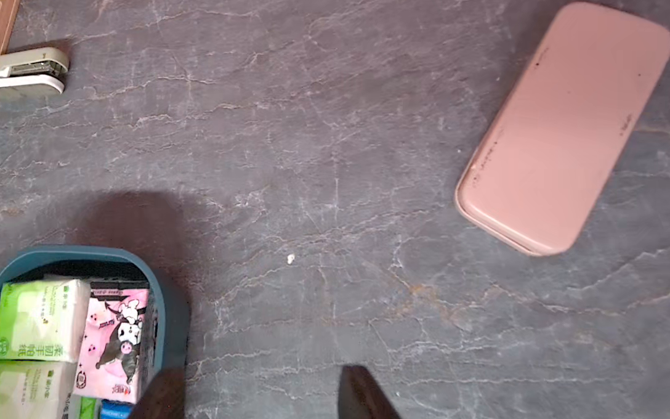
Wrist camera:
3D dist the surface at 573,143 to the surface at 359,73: 0.158 metres.
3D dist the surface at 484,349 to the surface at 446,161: 0.123 metres.
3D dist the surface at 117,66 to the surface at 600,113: 0.414 metres.
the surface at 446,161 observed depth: 0.337 metres.
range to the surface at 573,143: 0.299 metres.
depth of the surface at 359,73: 0.358 metres.
